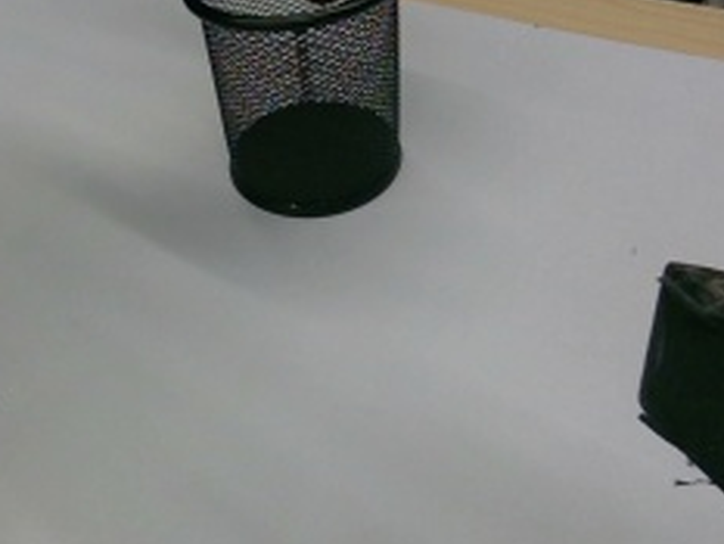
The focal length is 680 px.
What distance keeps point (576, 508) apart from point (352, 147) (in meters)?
0.155

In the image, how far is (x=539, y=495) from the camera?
0.217 metres

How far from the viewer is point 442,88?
0.365 meters

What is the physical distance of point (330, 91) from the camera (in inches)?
10.11

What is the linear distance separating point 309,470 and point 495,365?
75 mm

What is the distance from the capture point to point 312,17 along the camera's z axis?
23.1 cm

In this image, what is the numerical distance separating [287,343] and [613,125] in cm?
19.1

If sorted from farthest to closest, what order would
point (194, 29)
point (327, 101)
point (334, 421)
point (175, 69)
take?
point (194, 29) > point (175, 69) > point (327, 101) > point (334, 421)

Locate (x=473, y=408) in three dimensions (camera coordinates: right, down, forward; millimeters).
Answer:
(36, 45, 237)

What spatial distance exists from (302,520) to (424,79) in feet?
0.812

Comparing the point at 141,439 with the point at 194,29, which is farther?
the point at 194,29

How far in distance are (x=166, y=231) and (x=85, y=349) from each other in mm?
69

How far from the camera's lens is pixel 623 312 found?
10.33 inches

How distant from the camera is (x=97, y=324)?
26.4cm

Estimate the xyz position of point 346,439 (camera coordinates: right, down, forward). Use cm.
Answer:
(-0.6, 5.6, 23.0)

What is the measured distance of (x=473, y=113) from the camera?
1.141 feet

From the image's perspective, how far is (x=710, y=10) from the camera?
17.26 inches

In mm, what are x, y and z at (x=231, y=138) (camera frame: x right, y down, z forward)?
(-58, -59, 292)

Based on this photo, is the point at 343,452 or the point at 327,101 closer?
the point at 343,452

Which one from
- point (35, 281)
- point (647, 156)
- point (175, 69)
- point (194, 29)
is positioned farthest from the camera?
point (194, 29)

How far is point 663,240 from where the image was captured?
0.935 feet

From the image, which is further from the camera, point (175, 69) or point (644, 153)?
point (175, 69)

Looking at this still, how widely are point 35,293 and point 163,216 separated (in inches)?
2.65
